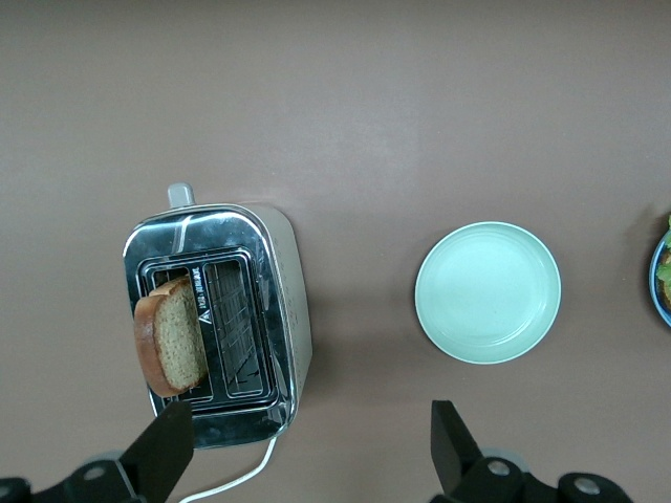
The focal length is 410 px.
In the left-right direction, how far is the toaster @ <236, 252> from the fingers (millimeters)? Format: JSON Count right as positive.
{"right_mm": -89}
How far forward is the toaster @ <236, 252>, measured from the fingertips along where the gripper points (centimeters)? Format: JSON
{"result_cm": 23.4}
